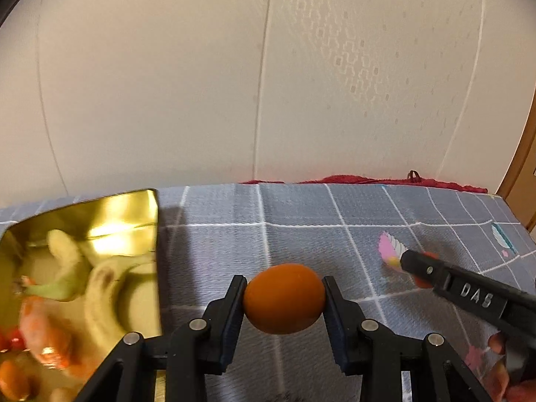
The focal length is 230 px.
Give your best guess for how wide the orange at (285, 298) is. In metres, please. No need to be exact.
~0.04 metres
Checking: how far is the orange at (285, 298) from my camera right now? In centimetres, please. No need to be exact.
~10 centimetres
